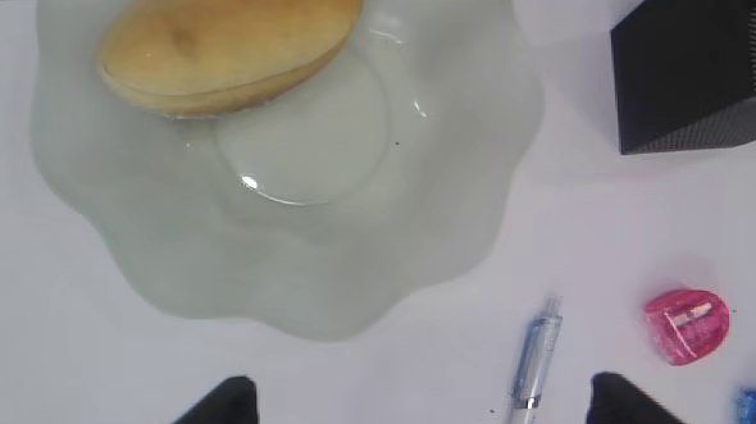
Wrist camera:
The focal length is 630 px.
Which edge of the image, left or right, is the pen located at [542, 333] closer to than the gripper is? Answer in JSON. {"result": "right"}
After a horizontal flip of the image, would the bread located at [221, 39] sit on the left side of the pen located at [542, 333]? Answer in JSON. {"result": "no"}
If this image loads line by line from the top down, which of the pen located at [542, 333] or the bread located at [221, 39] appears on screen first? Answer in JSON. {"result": "the bread"}
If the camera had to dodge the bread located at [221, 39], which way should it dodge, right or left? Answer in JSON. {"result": "right"}
